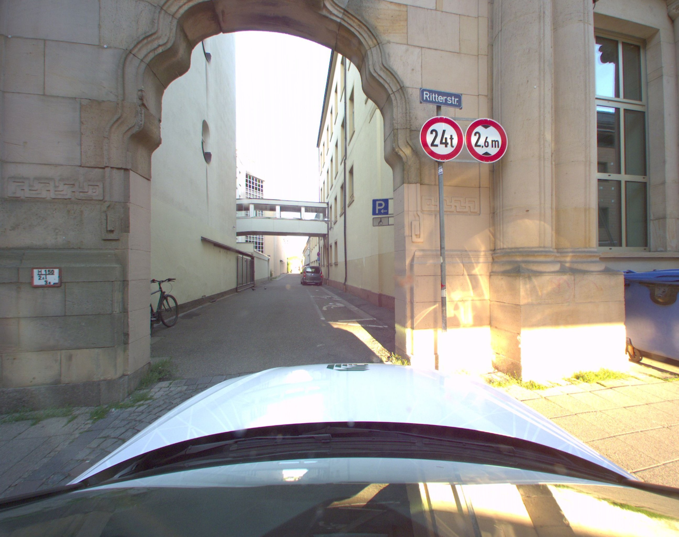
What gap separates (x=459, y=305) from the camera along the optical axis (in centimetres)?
356

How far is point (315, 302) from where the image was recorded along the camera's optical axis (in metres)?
10.0

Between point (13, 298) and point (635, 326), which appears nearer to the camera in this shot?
point (13, 298)

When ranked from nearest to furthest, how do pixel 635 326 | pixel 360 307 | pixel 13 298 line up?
pixel 13 298, pixel 635 326, pixel 360 307

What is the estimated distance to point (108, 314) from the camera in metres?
2.77

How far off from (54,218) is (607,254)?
7.44 meters

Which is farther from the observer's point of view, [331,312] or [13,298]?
[331,312]

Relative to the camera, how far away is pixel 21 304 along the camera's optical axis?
266cm

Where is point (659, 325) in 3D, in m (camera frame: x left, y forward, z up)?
(-4.17, 3.37, -0.76)

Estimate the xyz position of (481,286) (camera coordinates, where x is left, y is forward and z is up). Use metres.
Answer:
(-1.98, 3.65, -0.27)

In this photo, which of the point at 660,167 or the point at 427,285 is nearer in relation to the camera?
the point at 427,285

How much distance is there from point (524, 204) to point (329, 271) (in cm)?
1907

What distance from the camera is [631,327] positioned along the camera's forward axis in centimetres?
366

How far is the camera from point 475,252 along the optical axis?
3697 mm

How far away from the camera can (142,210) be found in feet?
10.1

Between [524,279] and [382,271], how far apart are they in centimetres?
528

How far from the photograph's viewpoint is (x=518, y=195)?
3373mm

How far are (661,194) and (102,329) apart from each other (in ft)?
28.1

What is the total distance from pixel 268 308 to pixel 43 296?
5.81m

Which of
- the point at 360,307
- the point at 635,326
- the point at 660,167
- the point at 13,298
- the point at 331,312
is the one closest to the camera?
the point at 13,298

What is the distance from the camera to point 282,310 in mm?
7849

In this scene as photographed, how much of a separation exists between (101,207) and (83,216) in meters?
0.21

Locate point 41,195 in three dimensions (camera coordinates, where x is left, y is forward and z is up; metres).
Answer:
(3.32, 2.79, 0.77)
